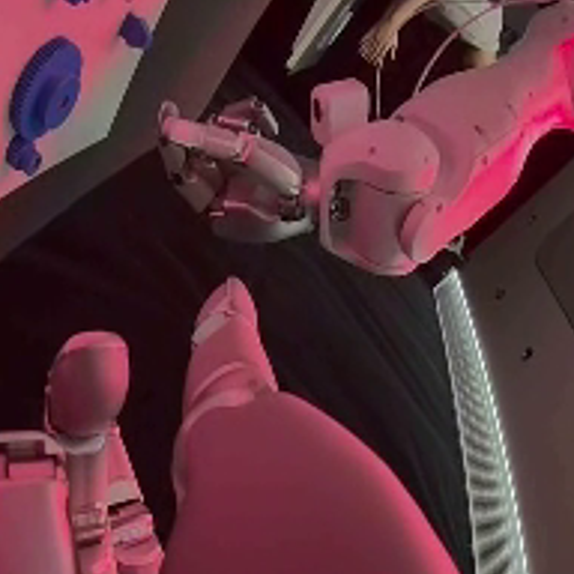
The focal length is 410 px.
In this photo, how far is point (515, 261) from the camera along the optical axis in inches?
101.09

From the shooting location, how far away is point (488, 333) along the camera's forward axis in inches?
92.79

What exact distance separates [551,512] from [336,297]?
1.149 metres

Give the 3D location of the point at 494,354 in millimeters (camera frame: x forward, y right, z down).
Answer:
(2210, 1206, 247)

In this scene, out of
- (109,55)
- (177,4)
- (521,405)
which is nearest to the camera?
(109,55)

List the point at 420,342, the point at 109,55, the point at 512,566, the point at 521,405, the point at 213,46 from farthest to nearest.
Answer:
the point at 420,342 → the point at 521,405 → the point at 512,566 → the point at 213,46 → the point at 109,55

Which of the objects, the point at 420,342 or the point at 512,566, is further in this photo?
the point at 420,342

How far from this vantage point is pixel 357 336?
5.629 feet

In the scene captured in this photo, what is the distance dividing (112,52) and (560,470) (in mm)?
1878

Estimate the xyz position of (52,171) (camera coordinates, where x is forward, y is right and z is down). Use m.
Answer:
(0.342, -0.214, -0.099)

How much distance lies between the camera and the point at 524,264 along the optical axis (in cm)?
248.0

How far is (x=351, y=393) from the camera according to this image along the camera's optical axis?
1.461 metres

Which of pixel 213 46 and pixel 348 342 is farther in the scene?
pixel 348 342

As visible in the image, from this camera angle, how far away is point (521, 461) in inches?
64.01

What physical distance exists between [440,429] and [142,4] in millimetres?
1928

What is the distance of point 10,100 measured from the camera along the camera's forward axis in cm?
21.0

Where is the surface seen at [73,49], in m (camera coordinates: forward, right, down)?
(0.232, -0.130, -0.133)

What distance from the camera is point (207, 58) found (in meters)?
0.585

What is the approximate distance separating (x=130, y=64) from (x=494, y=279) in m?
2.756

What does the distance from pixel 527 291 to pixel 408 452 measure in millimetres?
1348

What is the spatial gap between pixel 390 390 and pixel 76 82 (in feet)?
5.315

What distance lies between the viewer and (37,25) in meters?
0.196

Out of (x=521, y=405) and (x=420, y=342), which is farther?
(x=420, y=342)
